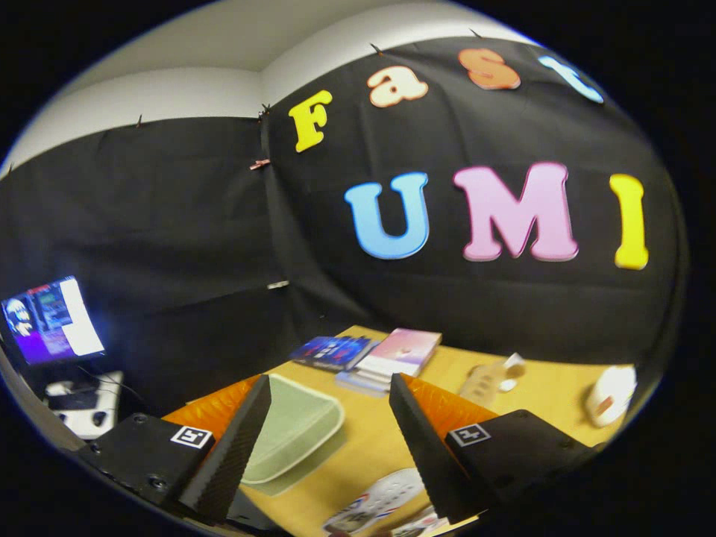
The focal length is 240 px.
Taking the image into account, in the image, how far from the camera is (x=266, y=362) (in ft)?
3.774

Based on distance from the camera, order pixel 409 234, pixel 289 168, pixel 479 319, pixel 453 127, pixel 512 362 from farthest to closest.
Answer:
pixel 289 168
pixel 409 234
pixel 479 319
pixel 453 127
pixel 512 362

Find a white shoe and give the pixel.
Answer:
(383, 499)

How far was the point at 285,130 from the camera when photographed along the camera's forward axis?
1097mm

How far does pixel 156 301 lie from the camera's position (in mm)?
820

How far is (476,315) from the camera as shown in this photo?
73.0 cm

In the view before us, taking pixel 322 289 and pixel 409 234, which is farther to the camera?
pixel 322 289

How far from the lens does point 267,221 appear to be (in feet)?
4.164

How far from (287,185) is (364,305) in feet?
2.657

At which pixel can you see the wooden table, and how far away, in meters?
(365, 448), 0.384 meters

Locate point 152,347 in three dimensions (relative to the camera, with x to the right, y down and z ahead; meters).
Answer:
(-0.929, 0.410, 0.765)

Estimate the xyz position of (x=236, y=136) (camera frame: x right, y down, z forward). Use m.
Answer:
(-0.721, -0.960, 1.171)

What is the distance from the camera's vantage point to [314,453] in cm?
33.6

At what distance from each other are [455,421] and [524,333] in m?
0.746

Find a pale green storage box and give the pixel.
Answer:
(292, 430)

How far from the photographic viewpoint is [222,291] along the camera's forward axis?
106.1 centimetres

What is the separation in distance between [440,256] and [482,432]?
75.1 centimetres

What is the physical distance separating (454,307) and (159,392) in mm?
1373

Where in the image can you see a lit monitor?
(49, 320)

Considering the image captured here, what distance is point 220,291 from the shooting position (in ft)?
3.462

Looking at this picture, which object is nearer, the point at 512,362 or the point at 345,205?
the point at 512,362
